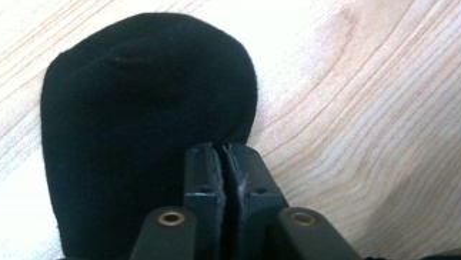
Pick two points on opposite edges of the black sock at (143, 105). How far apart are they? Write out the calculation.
Actual size ≈ 8.0 cm
Edge pixels: (50, 196), (222, 31)
Size in the image = √((222 − 50)² + (196 − 31)²) = 238 px
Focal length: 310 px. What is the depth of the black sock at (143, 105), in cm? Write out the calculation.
Distance = focal length × actual size ÷ size in the image = 310 × 8.0 ÷ 238 = 10.4 cm
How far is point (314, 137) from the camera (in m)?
0.115
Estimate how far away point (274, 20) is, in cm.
12.5
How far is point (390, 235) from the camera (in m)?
0.108
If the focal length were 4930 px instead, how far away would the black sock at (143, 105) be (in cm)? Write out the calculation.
Distance = focal length × actual size ÷ size in the image = 4930 × 8.0 ÷ 238 = 165.7 cm
